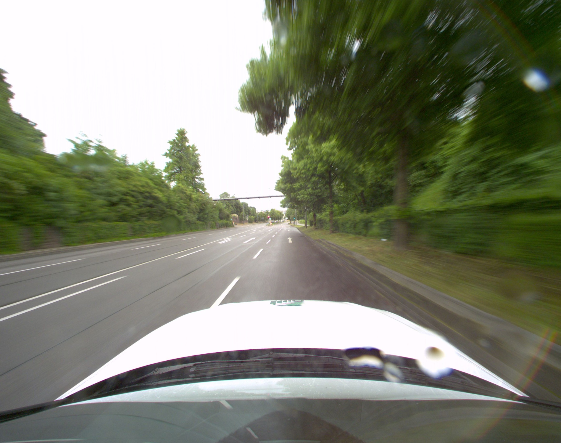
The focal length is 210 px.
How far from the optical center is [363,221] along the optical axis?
11.3 meters

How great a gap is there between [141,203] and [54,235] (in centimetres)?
810

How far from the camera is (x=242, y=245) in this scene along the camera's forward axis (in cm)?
1365

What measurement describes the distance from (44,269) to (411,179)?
75.5 feet

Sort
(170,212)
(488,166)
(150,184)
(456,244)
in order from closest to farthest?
(456,244), (488,166), (150,184), (170,212)

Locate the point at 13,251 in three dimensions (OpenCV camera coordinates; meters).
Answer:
(-12.27, 1.37, 9.50)

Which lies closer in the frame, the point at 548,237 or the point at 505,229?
the point at 548,237

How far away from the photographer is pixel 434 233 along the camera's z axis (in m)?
6.05

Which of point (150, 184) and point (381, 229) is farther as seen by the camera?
point (150, 184)

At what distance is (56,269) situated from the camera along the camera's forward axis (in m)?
7.19

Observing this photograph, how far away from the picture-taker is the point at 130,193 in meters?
18.1

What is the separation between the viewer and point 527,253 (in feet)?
12.6

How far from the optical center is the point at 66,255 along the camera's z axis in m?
10.3

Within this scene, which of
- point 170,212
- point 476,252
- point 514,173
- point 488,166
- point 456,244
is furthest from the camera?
point 170,212

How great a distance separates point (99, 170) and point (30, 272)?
1348cm

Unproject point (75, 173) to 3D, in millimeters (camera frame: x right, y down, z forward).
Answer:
(-14557, -3212, 14613)

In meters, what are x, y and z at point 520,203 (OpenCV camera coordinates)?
(7.78, -0.56, 6.91)

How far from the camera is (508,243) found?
407 centimetres

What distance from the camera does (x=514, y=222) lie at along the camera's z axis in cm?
388

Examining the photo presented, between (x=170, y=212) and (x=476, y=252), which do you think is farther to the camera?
(x=170, y=212)

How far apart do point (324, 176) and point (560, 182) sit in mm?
11730

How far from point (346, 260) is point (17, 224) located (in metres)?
15.7

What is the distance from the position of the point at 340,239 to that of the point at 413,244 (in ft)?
17.7
